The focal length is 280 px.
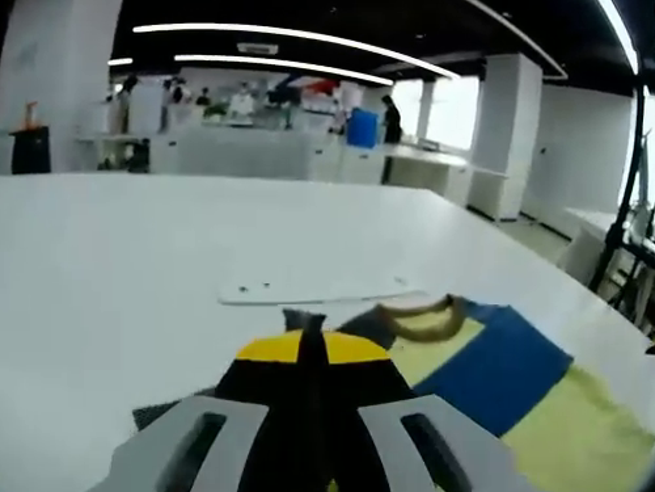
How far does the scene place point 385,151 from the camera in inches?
98.96

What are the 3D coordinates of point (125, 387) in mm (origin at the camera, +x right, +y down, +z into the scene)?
(-171, 131, 172)

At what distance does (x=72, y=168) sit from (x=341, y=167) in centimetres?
242.0

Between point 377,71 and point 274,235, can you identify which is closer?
point 274,235

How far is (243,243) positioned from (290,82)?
238.74 inches

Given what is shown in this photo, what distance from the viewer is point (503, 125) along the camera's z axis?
3.286 m

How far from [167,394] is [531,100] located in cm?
491.5

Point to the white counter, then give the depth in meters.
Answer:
[77,272], 0.277 meters

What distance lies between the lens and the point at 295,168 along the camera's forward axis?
3.091ft

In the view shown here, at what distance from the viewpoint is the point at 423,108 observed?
18.334ft

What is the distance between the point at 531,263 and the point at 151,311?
0.741m

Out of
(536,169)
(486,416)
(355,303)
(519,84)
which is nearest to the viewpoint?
(486,416)

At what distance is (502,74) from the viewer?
306.3 cm

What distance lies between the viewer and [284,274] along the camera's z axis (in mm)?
391

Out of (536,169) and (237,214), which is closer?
(237,214)

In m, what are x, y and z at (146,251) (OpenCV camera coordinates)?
(-0.283, 0.015, 0.371)

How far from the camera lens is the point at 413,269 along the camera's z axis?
456 mm

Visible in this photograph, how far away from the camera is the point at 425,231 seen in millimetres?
628
